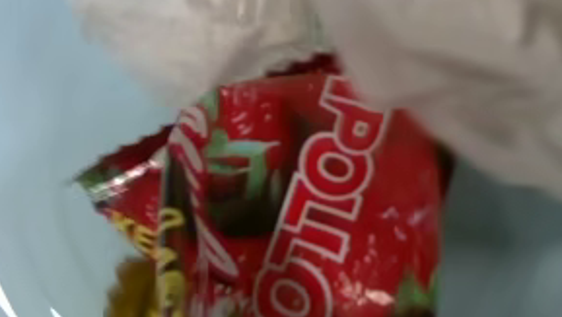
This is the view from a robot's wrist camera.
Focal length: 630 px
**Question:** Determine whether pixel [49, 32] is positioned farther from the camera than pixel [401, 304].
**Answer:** yes

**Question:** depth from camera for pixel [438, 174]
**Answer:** 8.2 cm

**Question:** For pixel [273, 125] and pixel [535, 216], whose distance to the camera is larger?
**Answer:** pixel [535, 216]

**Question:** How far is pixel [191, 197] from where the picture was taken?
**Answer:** 7.5 cm

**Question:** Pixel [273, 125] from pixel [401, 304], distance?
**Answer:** 2.8 cm

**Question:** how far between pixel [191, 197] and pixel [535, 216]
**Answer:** 6.1 cm

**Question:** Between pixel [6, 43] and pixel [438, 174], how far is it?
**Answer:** 7.0 cm

